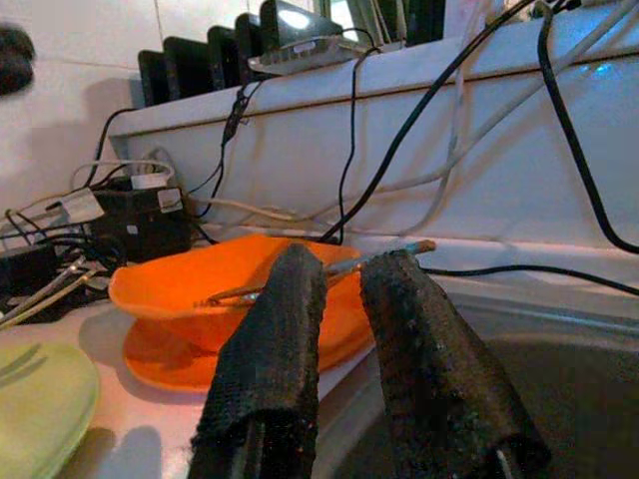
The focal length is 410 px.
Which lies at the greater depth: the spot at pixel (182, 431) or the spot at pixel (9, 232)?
My answer is the spot at pixel (9, 232).

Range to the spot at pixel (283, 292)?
Depth: 8 centimetres.

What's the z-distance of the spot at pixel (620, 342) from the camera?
About 28 centimetres from the camera.

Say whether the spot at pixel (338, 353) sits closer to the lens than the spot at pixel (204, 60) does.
Yes

